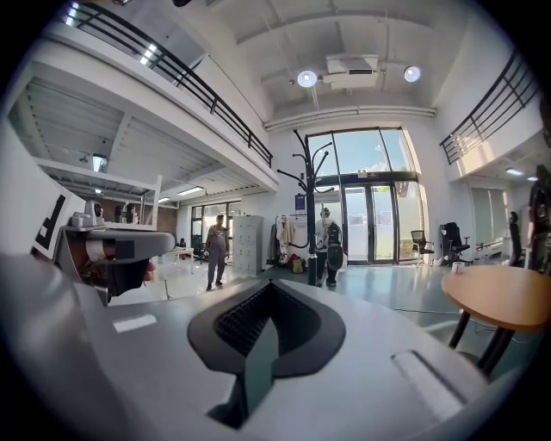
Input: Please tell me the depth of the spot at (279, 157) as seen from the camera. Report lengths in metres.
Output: 4.06 m
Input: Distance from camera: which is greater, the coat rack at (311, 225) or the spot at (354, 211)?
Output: The spot at (354, 211)
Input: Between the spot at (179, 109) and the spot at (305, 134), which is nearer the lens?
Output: The spot at (179, 109)
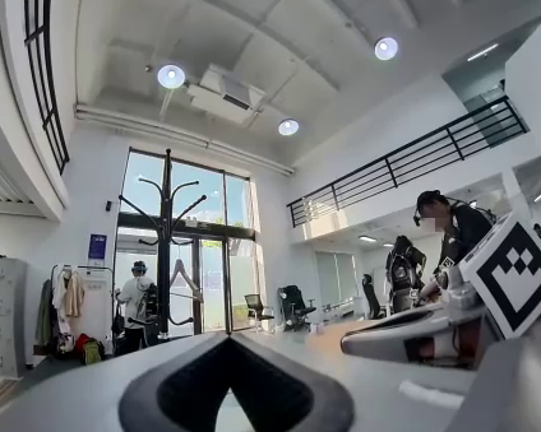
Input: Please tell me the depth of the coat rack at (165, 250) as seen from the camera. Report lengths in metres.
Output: 0.66 m
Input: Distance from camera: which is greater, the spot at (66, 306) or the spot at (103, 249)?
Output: The spot at (103, 249)
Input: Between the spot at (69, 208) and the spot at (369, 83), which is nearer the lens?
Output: The spot at (69, 208)
